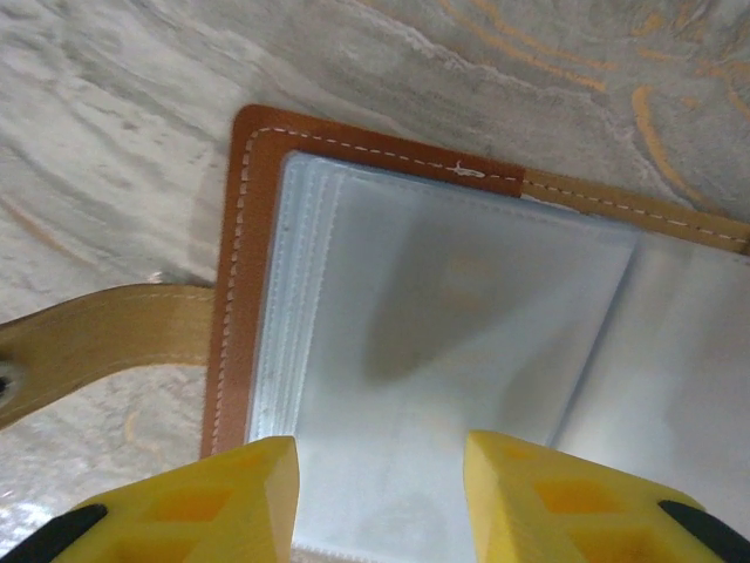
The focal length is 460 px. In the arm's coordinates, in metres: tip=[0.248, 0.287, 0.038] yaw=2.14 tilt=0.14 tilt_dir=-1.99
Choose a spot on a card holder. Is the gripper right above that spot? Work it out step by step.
Card holder: pixel (234, 293)
Where the gripper would land: (384, 424)
Offset right in the image ≈ -0.034 m
Offset up in the image ≈ 0.029 m
Image right, in the arm's axes = (cos(yaw), sin(yaw)) = (cos(2.14), sin(2.14)) = (-0.539, 0.842)
Image up, in the arm's axes = (-sin(yaw), cos(yaw)) = (-0.842, -0.539)
Move = offset right × image right + offset up × image up = -0.034 × (-0.539, 0.842) + 0.029 × (-0.842, -0.539) = (-0.006, -0.044) m
Target = tip + move = (0.248, 0.287) + (-0.006, -0.044) = (0.242, 0.243) m
Length of the move = √((-0.006)² + (-0.044)²) = 0.044 m
Lined up (within 0.02 m)? 0.044 ≥ 0.02, so no
